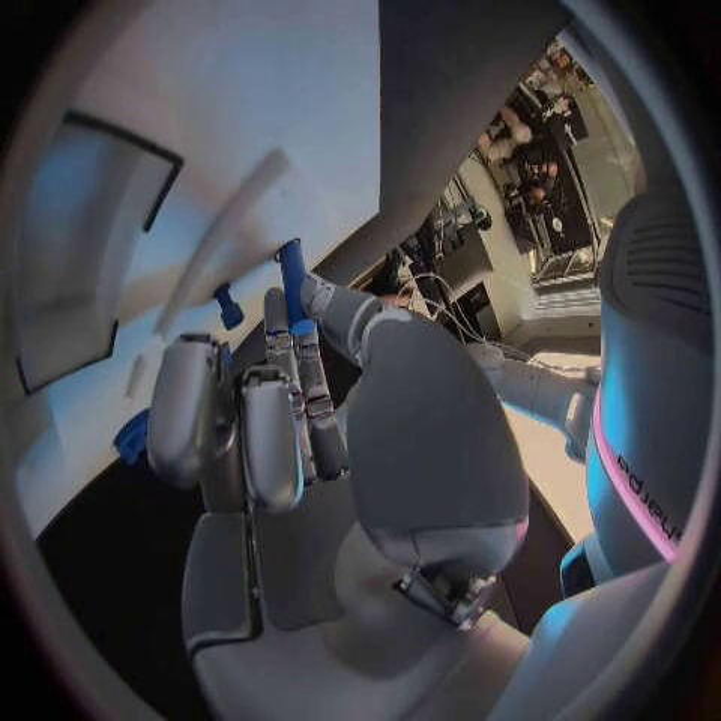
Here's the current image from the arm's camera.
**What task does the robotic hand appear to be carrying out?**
Gripping a small blue object

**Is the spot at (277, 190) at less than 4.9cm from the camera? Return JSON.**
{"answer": false}

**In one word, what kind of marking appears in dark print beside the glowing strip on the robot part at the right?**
Lettering

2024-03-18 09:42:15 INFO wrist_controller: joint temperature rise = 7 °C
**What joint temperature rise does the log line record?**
7 °C

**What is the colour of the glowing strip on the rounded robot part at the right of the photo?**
The glowing strip is pink.

